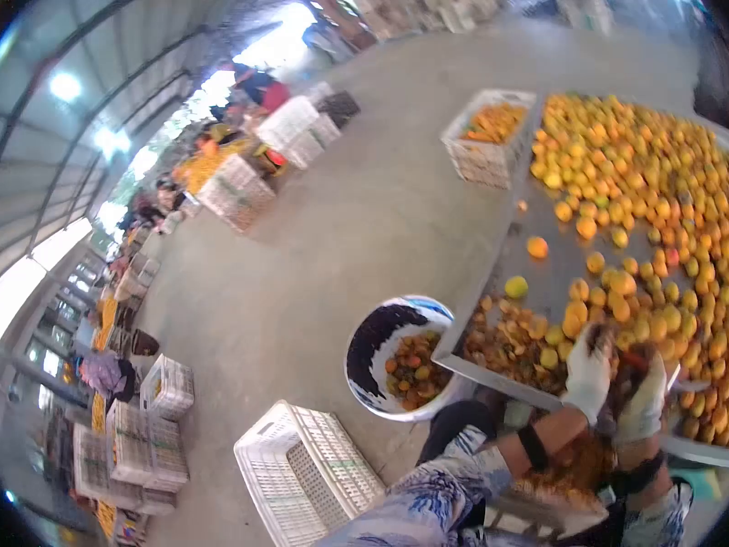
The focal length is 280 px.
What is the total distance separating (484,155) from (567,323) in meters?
0.897

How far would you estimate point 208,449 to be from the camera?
52.38 inches

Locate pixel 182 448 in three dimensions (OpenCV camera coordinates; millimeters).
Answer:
(-1297, 1244, 1369)

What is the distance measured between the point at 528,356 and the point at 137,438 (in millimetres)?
2250

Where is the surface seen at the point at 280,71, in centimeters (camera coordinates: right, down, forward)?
(-305.5, -719.0, 771.3)

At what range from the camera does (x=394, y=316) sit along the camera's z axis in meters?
0.788

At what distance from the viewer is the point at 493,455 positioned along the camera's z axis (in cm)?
26.9

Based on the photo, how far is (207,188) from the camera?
2260 millimetres

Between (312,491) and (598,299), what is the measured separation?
119.0 centimetres

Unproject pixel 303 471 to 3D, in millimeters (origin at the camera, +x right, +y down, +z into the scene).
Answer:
(-266, 848, 959)

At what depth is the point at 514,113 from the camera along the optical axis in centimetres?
106.8

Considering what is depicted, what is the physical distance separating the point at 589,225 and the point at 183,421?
2358 millimetres

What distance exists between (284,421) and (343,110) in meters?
2.658

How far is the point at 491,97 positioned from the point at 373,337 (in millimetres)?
1454

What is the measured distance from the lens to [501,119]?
1.094m

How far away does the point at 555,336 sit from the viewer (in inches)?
15.90

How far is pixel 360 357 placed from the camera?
0.764 m

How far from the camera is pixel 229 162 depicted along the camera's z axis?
2.127 m
